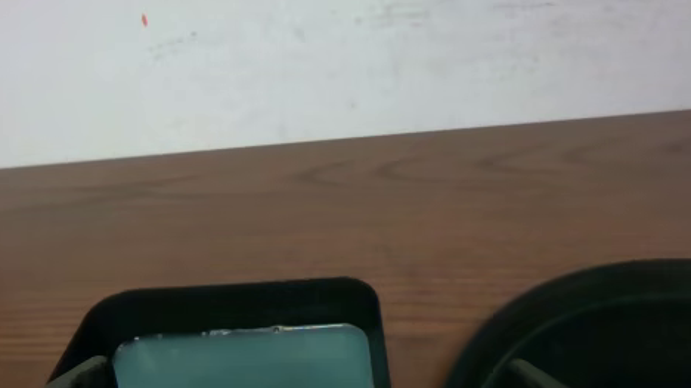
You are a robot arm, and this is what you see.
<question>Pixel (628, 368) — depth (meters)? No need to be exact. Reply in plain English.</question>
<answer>Approximately 0.29 meters.</answer>
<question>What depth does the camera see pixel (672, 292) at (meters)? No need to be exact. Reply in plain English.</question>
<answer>Somewhere near 0.33 meters.</answer>
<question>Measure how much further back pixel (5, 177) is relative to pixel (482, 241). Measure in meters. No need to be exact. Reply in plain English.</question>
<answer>The gap is 0.18 meters.</answer>
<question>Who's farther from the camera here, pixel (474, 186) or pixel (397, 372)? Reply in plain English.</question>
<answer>That's pixel (474, 186).</answer>
